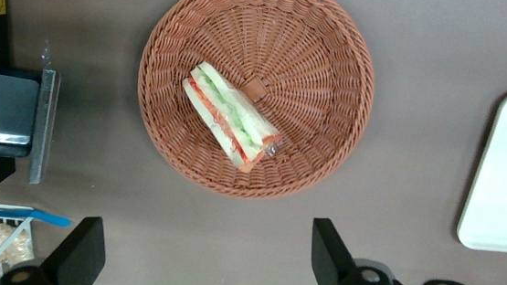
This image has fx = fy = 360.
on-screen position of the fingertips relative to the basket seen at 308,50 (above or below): Below
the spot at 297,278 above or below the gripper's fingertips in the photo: Below
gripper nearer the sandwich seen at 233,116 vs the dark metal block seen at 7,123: The sandwich
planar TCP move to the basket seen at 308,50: Right 4 inches / up 3 inches
